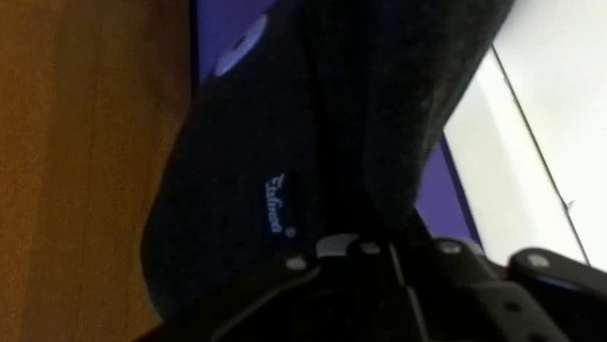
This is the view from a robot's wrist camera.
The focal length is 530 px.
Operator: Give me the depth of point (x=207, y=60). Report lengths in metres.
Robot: About 0.699 m.
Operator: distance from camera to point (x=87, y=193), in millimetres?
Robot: About 493 mm.
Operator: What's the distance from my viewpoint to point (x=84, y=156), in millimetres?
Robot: About 511 mm.
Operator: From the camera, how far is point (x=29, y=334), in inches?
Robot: About 15.7 in.
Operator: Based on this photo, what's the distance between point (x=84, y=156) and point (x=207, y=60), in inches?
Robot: About 9.7 in.
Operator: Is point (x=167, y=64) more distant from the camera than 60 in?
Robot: No.
